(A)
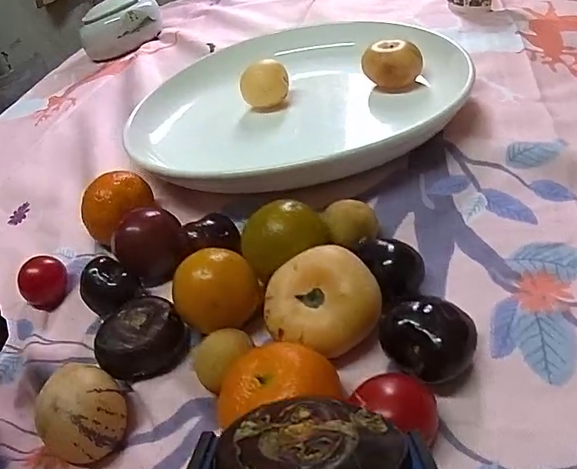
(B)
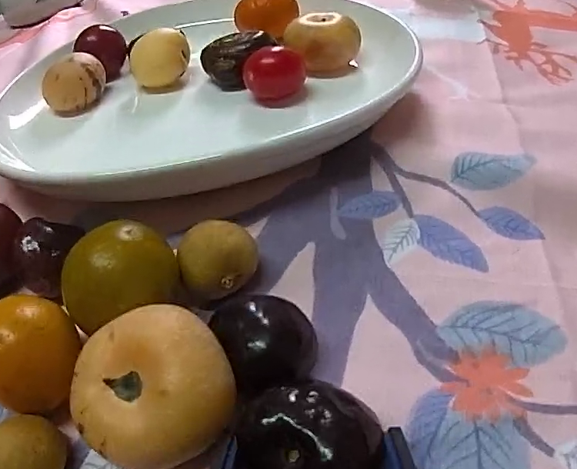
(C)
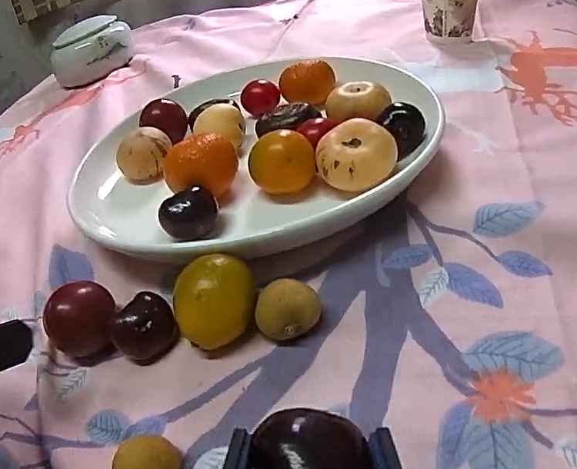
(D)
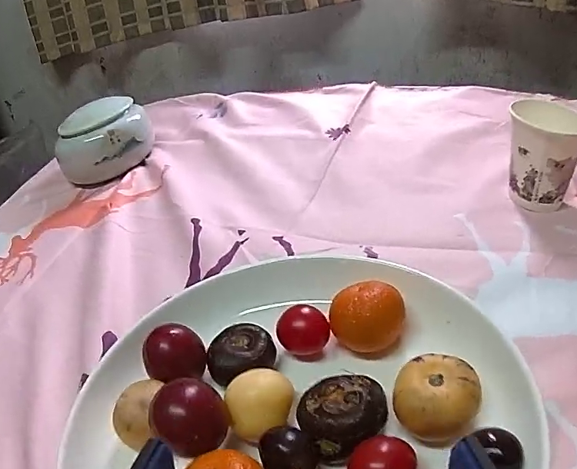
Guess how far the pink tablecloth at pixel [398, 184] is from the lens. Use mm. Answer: 439
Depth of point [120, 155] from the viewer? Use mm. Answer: 570
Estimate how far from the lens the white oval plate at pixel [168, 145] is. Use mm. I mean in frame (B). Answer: 232
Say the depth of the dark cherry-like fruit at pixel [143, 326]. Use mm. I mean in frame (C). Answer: 209
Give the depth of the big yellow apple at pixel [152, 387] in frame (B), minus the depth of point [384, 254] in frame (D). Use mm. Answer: -249
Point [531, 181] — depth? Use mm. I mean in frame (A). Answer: 241
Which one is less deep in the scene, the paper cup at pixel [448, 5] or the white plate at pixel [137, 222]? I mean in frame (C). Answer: white plate
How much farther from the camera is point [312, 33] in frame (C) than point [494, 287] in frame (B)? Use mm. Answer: 414
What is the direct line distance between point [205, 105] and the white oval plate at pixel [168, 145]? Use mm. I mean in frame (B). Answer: 41
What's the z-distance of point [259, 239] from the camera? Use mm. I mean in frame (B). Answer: 183
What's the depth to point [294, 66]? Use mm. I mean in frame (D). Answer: 1144
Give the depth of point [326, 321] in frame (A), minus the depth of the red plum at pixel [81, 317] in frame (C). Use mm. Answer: -36
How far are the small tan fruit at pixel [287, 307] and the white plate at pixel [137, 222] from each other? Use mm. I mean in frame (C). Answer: 145
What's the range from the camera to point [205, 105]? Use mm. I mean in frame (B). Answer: 258
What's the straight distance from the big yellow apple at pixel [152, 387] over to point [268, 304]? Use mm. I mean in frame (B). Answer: 41
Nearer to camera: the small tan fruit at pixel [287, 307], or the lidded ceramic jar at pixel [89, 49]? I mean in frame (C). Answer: small tan fruit
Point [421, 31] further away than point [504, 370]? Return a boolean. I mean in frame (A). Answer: true
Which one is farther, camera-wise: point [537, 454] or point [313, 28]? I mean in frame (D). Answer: point [313, 28]
